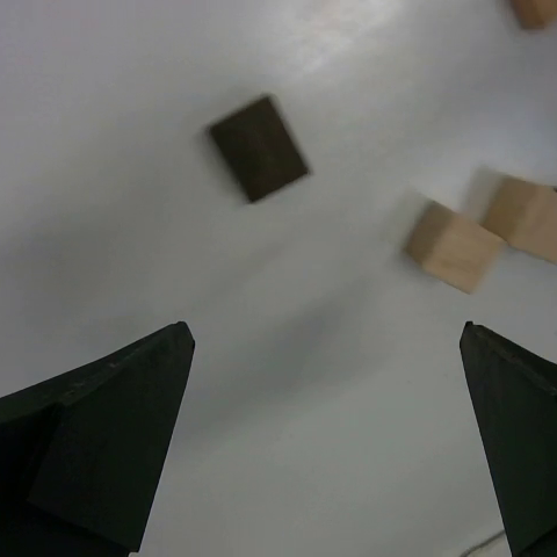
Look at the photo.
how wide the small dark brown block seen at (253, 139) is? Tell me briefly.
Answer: 2.7 cm wide.
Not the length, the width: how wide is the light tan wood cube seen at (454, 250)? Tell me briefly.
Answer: 2.9 cm, roughly.
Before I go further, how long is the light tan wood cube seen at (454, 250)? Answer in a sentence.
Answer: It's about 4.0 cm long.
